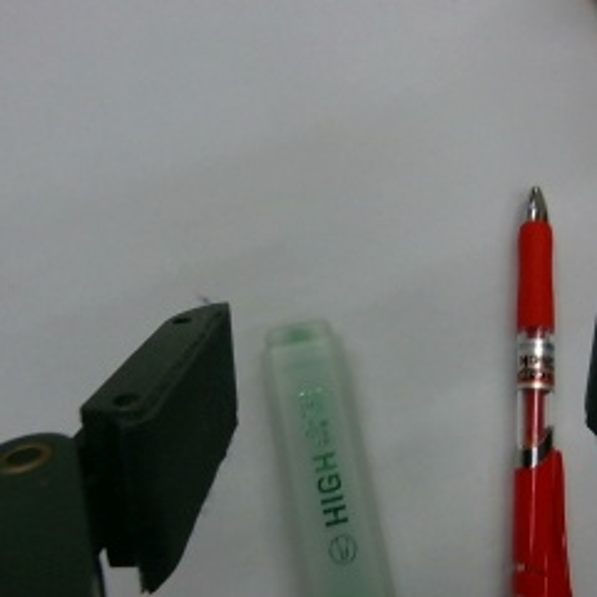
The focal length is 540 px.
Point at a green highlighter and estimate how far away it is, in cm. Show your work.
Position in the image: (327, 458)
Endpoints: (282, 472), (364, 454)
Apparent size = sqrt((364 - 282)**2 + (472 - 454)**2) = 84 px
True size ~ 2.4 cm
Depth = focal length * true size / apparent size = 540 * 2.4 / 84 = 15.4 cm
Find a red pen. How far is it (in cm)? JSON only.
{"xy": [533, 399], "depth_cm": 16.4}
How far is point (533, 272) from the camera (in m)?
0.178
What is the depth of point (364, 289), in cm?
18.1
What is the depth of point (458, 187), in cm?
19.8
